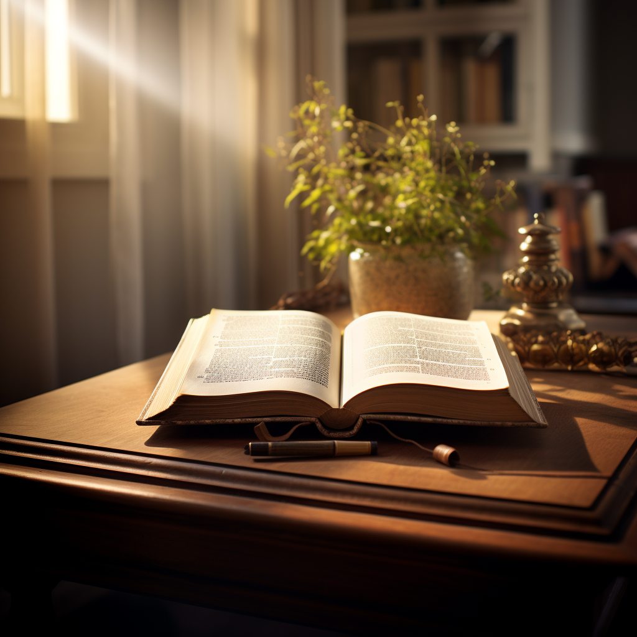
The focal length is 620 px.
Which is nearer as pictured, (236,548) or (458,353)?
(236,548)

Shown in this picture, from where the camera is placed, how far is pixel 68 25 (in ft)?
4.53

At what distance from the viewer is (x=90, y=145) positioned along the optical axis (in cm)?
151

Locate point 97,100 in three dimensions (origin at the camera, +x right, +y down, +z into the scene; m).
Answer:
(-0.54, -0.54, 1.53)

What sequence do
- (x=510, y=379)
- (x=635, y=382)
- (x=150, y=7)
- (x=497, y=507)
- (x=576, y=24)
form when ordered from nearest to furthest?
(x=497, y=507), (x=510, y=379), (x=635, y=382), (x=150, y=7), (x=576, y=24)

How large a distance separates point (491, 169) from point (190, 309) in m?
1.92

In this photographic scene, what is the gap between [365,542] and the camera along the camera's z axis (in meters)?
0.48

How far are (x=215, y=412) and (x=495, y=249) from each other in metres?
0.79

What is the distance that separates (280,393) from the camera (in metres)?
0.65

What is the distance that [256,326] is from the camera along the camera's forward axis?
34.1 inches

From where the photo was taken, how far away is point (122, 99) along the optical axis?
1470 mm

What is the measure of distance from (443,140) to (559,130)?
299 cm

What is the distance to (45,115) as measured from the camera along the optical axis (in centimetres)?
126

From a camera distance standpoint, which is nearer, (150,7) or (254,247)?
(150,7)

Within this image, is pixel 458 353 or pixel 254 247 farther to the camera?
pixel 254 247

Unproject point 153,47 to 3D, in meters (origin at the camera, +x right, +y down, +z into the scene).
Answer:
(-0.44, -0.72, 1.66)

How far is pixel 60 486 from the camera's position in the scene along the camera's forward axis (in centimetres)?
57

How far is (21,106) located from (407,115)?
207cm

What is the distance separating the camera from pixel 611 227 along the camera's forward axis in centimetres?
373

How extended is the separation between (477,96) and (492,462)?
8.63 ft

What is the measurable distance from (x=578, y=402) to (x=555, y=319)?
23 cm

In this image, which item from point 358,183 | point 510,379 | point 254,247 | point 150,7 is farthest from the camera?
point 254,247

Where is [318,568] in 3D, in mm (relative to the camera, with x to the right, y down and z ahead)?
(0, 215, 535)
